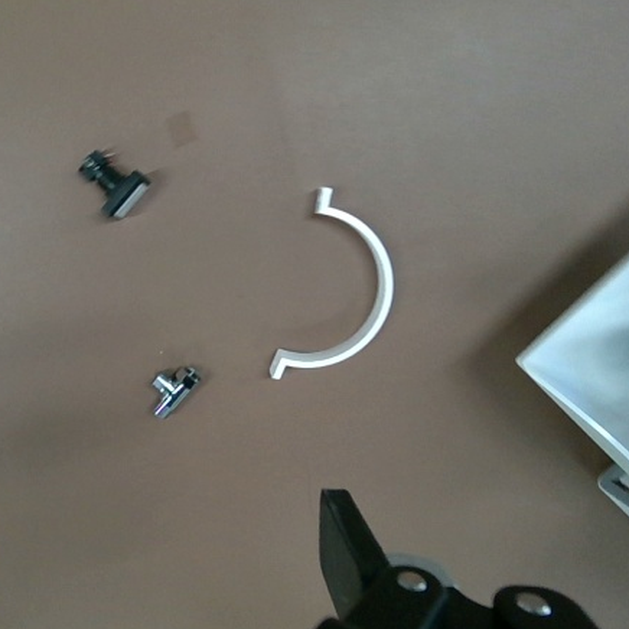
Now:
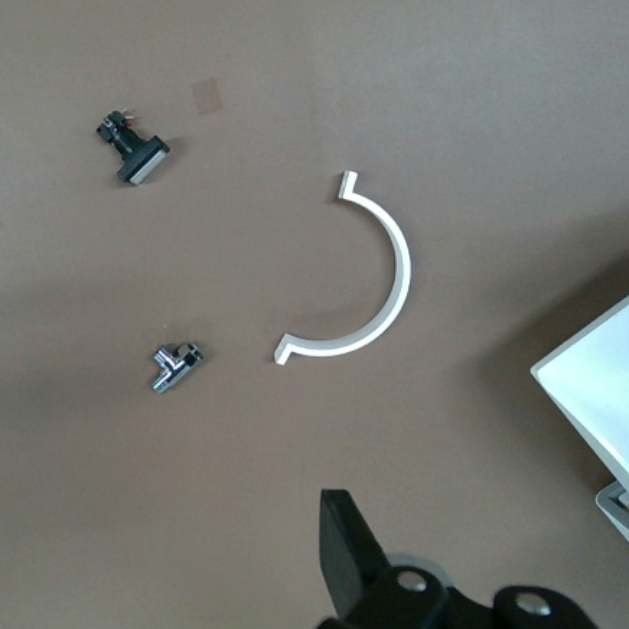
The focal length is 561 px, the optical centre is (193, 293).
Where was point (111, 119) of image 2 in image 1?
[93, 158]
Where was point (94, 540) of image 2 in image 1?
[109, 572]
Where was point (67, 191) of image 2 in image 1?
[55, 230]
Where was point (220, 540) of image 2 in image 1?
[234, 560]
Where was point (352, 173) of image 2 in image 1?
[327, 189]
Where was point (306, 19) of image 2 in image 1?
[268, 49]
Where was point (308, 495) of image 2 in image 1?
[311, 502]
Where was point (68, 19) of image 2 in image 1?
[44, 68]
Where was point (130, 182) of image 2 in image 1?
[115, 216]
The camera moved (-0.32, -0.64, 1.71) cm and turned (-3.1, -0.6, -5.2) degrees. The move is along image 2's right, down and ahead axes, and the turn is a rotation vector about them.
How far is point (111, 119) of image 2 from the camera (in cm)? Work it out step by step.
Same point in image 1: (93, 158)
Lens distortion: small
Corrected for the turn = (93, 158) rotated by (3.1, 0.6, 5.2) degrees = (112, 117)
Parallax in y = 117 - 119 = -2 px, too small to triangulate
Depth ≈ 50.9 cm
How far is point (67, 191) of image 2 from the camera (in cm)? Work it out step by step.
Same point in image 1: (55, 230)
Lens distortion: small
Corrected for the turn = (55, 230) rotated by (3.1, 0.6, 5.2) degrees = (68, 187)
Parallax in y = 187 - 191 = -4 px, too small to triangulate
Depth ≈ 53.7 cm
